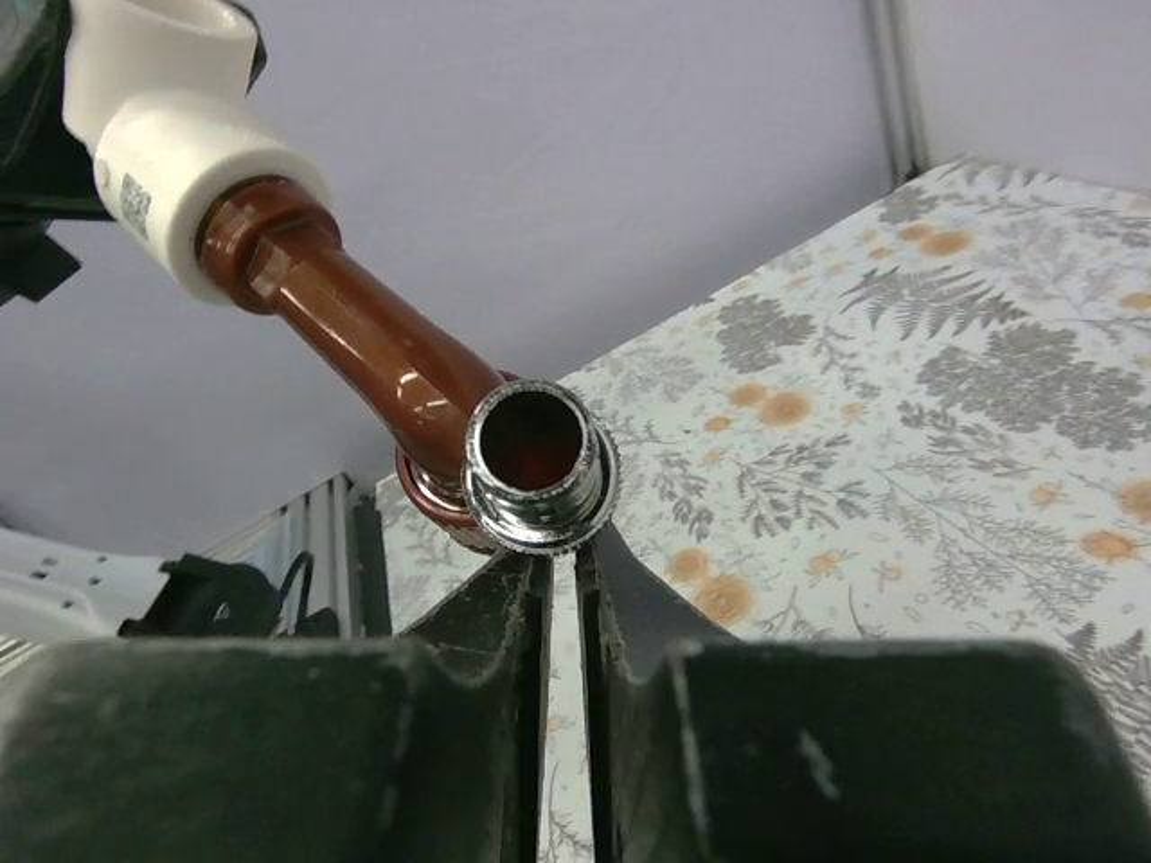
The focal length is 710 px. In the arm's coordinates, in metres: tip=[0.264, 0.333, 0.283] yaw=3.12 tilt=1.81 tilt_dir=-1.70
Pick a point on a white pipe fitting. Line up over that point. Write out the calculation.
White pipe fitting: pixel (157, 71)
Spot straight below the gripper: (562, 517)
Gap right in the image ≈ -0.048 m
Gap up in the image ≈ 0.052 m
Image right, in the arm's axes = (cos(yaw), sin(yaw)) = (cos(3.12), sin(3.12)) = (-1.000, 0.022)
Image up, in the arm's axes = (-sin(yaw), cos(yaw)) = (-0.022, -1.000)
Move = gap right × image right + gap up × image up = -0.048 × (-1.000, 0.022) + 0.052 × (-0.022, -1.000) = (0.047, -0.053) m
Goal = tip + move = (0.264, 0.333) + (0.047, -0.053) = (0.311, 0.280) m
Distance to move = √(0.047² + (-0.053)²) = 0.071 m
Lined up to begin with (within 0.02 m)? 0.071 ≥ 0.02, so no
